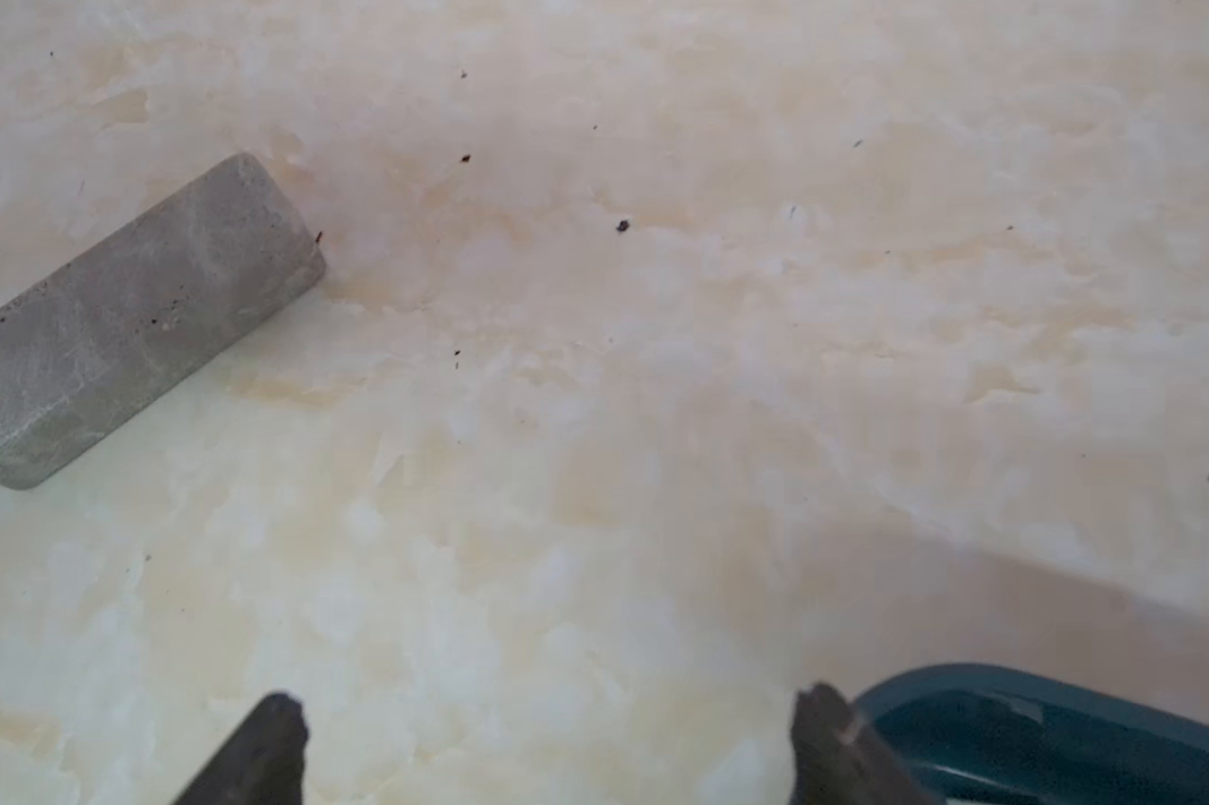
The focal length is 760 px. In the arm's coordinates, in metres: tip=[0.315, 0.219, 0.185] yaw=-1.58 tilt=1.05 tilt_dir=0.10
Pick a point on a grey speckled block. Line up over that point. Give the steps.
Grey speckled block: at (133, 316)
Where the gripper would land: (633, 782)
Gap right in the image ≈ -0.197 m
Gap up in the image ≈ 0.160 m
Image right, in the arm's axes = (cos(yaw), sin(yaw)) = (cos(-1.58), sin(-1.58)) = (-0.009, -1.000)
Image up, in the arm's axes = (-sin(yaw), cos(yaw)) = (1.000, -0.009)
Move = gap right · image right + gap up · image up = -0.197 · (-0.009, -1.000) + 0.160 · (1.000, -0.009) = (0.162, 0.196) m
Target = tip + move = (0.315, 0.219) + (0.162, 0.196) = (0.477, 0.415) m
Distance to move = √(0.162² + 0.196²) = 0.254 m
Lined up already (within 0.02 m)? 0.254 ≥ 0.02, so no
